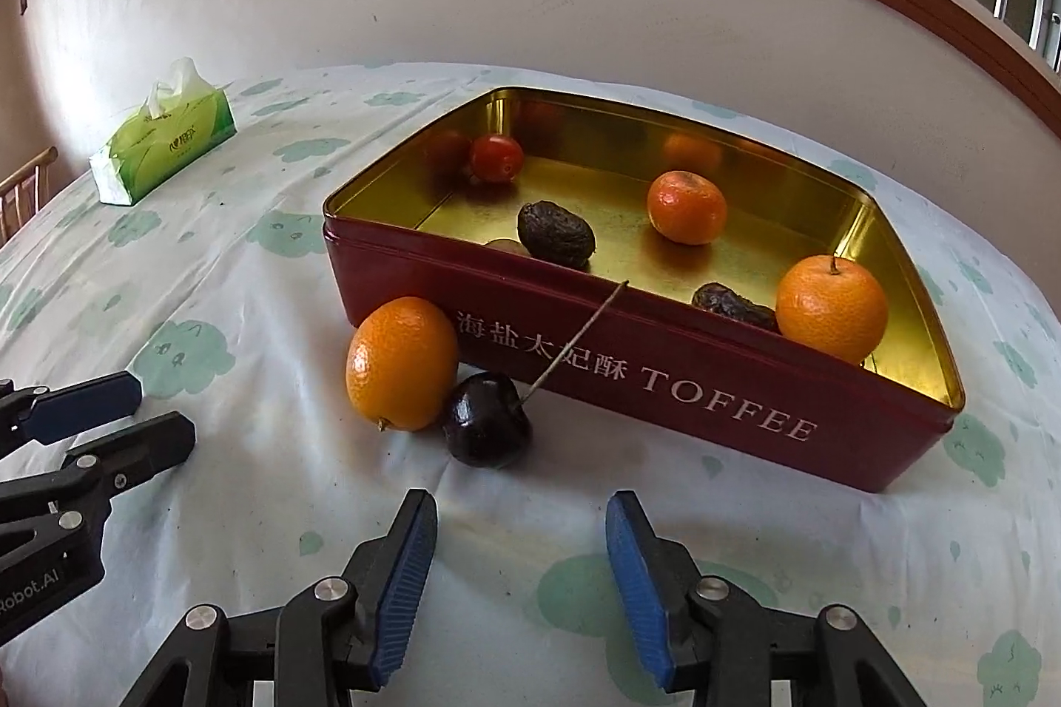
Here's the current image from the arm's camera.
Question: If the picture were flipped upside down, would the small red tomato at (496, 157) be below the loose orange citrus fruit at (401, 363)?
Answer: yes

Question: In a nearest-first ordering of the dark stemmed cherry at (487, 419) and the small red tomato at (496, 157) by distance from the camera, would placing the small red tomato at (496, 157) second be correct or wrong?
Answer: correct

